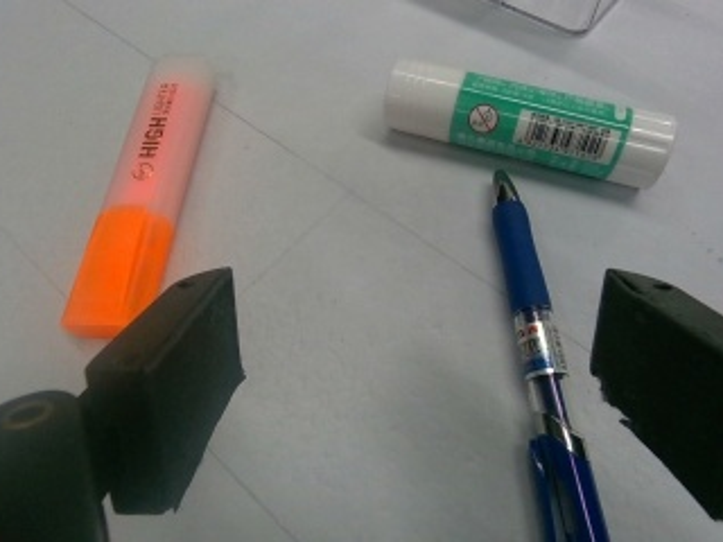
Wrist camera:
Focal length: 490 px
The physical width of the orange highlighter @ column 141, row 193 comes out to 24 mm.
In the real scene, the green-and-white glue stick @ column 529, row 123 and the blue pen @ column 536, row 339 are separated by 74 mm, point to point.
